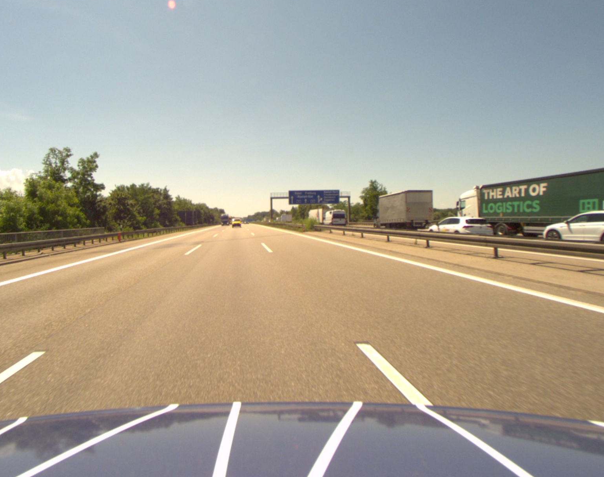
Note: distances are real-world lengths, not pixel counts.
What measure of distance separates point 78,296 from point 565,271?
38.6 ft

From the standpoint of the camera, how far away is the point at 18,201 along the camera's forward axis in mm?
23212

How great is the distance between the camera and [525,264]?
1144 cm

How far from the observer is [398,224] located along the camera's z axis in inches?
1445

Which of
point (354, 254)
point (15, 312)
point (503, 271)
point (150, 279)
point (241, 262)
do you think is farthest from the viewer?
point (354, 254)

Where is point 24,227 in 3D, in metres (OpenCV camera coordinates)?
(-19.05, -0.73, 21.27)

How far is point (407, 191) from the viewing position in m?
34.5

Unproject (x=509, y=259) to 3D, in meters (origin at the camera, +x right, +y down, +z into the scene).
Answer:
(6.36, 0.63, 12.87)

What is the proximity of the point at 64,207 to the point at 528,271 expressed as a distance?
93.9ft

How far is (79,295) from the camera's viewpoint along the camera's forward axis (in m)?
7.40

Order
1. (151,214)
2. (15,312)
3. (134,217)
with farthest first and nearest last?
(151,214)
(134,217)
(15,312)

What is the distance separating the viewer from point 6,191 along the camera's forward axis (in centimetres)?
2432

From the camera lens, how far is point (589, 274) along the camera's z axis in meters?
9.84

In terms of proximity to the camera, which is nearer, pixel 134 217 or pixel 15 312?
pixel 15 312

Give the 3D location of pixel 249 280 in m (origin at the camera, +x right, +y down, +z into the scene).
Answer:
(-1.48, 1.12, 9.45)

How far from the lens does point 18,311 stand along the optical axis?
5971 millimetres

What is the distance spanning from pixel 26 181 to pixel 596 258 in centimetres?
3201

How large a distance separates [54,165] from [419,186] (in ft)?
114

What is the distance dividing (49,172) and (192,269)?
31533 millimetres

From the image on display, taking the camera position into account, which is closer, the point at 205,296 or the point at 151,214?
the point at 205,296

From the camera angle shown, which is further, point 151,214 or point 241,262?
point 151,214

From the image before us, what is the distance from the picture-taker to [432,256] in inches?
540

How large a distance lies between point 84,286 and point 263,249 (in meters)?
10.3
